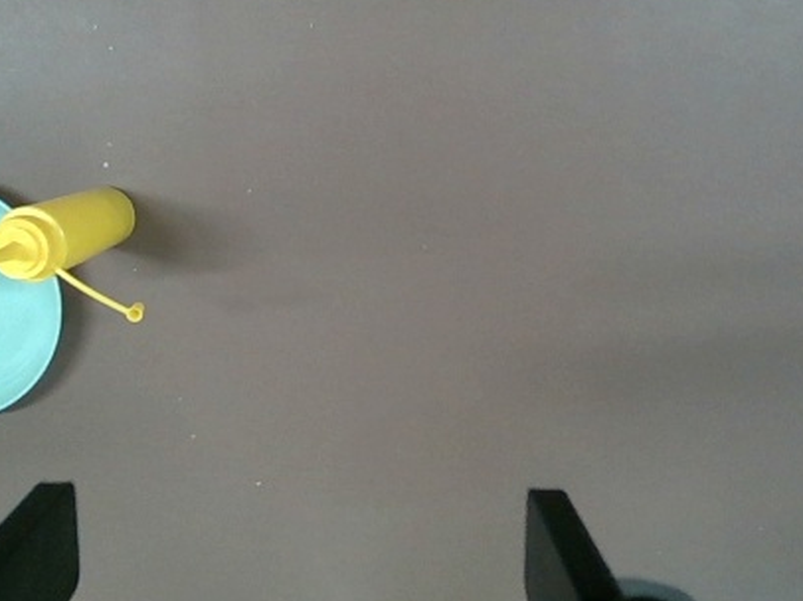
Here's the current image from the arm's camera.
<question>How far from the tips of my gripper is the yellow squeeze bottle, in centimeters? Roughly is fine. Tell me briefly.</question>
<answer>Close to 36 cm.</answer>
